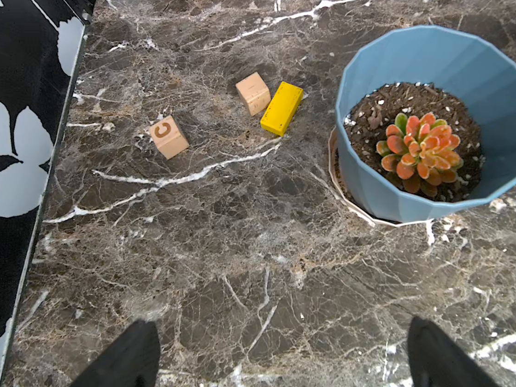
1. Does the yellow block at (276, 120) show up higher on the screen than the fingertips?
Yes.
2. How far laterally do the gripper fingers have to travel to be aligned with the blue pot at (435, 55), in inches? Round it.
Just about 5 inches right.
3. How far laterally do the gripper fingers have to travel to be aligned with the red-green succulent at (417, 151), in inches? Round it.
Just about 4 inches right.
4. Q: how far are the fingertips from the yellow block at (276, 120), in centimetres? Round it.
Looks like 28 centimetres.
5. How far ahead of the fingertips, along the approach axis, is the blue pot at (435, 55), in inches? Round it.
Roughly 8 inches.
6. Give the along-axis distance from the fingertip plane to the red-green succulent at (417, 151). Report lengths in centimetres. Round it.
Estimated 15 centimetres.
